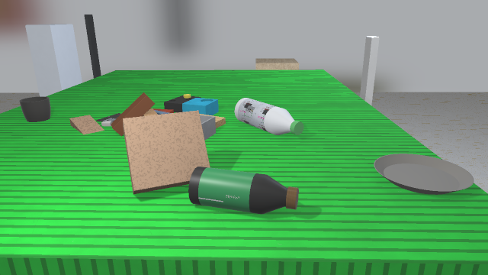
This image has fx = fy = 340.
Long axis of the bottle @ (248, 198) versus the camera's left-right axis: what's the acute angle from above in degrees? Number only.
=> 17
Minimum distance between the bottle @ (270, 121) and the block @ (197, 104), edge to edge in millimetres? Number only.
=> 92
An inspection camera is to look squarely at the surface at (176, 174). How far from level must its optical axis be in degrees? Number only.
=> 33
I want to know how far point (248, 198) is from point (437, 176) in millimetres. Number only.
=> 347
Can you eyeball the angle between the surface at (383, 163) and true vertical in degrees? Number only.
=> 53
